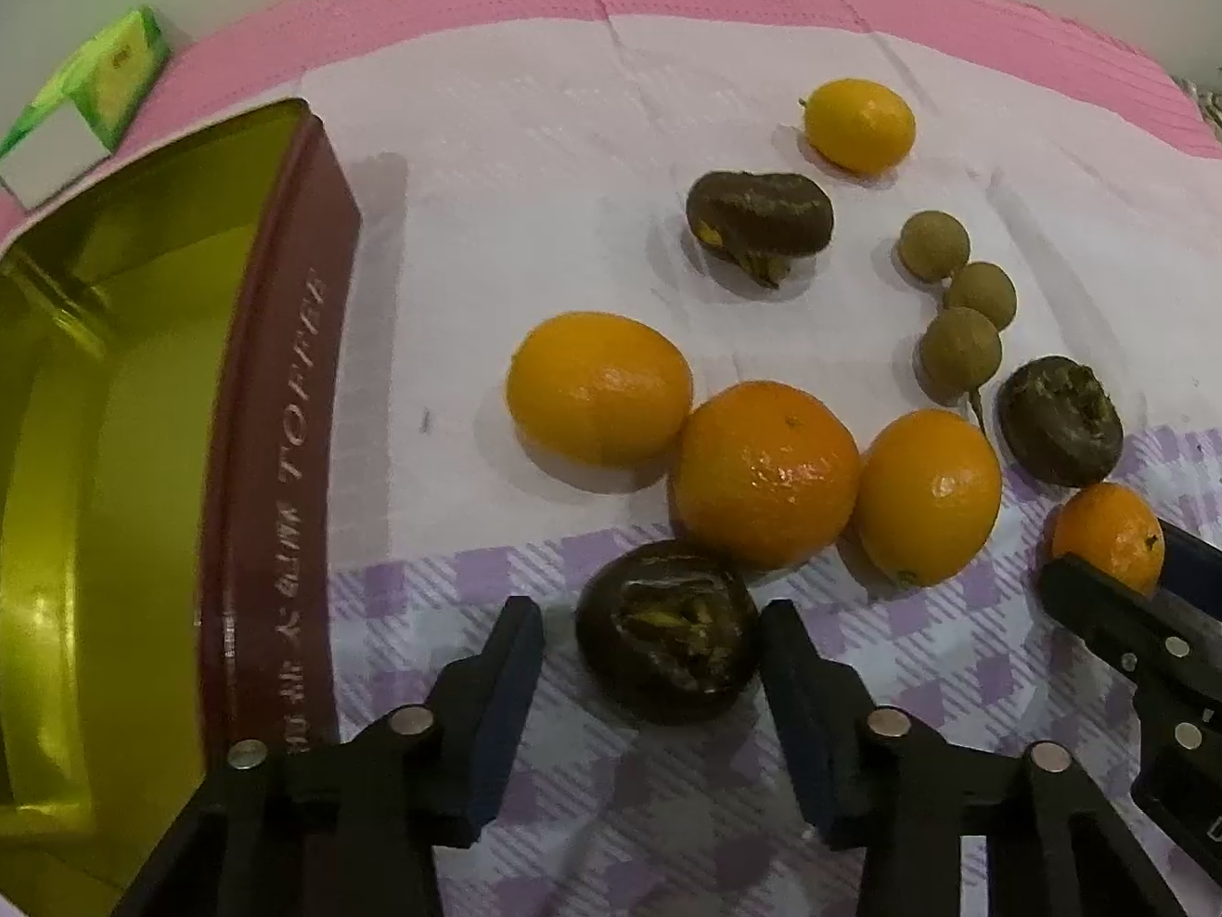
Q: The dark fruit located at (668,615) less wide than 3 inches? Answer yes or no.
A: Yes.
